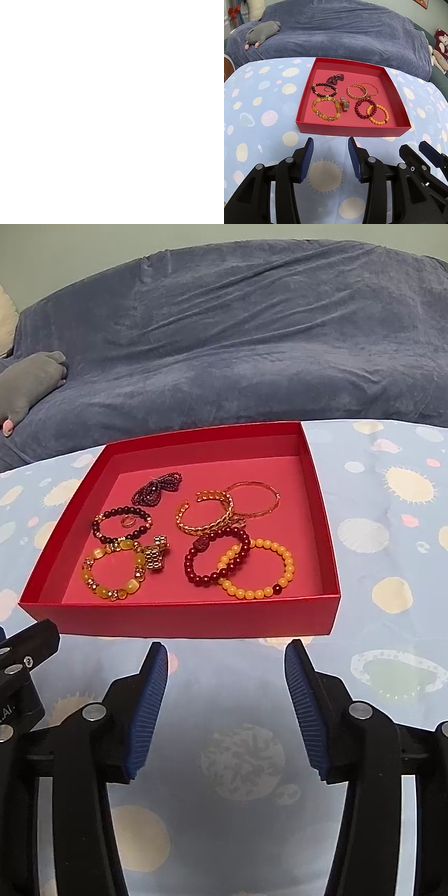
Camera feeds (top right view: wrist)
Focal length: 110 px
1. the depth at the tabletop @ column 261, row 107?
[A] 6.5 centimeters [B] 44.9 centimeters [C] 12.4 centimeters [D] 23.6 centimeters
D
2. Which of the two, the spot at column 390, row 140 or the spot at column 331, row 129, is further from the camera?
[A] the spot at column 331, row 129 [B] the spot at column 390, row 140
B
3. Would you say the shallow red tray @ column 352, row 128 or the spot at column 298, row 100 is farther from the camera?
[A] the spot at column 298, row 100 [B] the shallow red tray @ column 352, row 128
A
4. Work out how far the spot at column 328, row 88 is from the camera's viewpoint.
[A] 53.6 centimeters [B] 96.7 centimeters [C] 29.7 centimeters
C
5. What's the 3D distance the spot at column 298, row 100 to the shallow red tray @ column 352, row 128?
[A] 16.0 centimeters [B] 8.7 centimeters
A
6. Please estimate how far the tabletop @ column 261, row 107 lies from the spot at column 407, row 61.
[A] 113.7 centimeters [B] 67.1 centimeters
A
